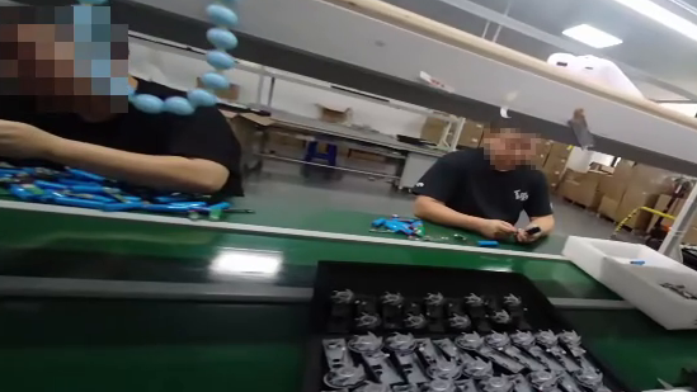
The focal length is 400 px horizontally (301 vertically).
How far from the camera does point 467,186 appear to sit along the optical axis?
4.480 ft

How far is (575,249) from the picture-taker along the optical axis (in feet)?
3.31

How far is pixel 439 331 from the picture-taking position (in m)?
0.59

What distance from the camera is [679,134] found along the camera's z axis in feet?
1.04

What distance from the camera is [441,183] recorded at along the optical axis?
135.7cm

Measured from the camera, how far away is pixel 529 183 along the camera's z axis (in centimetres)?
137.8
